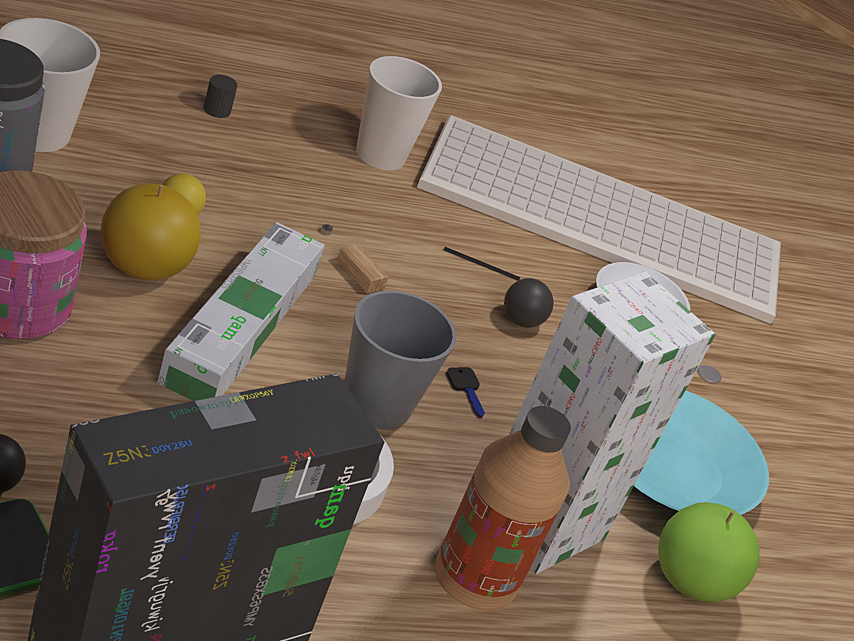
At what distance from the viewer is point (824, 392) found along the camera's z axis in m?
1.381

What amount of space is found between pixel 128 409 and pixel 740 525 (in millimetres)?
454

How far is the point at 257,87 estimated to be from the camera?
4.901 feet

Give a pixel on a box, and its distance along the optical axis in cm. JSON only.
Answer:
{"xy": [612, 398], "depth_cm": 100.5}

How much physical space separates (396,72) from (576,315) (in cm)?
50.6

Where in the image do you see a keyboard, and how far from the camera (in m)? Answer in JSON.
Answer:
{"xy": [604, 216], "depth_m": 1.467}

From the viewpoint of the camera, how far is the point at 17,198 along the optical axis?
43.40 inches

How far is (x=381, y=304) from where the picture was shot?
1.171m

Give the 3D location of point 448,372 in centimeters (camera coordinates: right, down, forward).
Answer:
(1.8, 4.2, 124.5)

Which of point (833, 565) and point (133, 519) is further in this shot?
point (833, 565)

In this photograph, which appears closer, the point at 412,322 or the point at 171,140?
the point at 412,322

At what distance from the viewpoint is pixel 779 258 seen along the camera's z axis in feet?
4.957

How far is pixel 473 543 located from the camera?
3.390 feet

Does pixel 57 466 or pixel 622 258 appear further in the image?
pixel 622 258

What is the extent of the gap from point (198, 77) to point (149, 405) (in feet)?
1.516

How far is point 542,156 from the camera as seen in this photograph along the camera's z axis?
1.524 meters

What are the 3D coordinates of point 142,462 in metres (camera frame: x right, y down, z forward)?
(-0.149, 0.074, 0.797)

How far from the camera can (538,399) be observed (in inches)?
41.68

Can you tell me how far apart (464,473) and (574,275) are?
309 millimetres
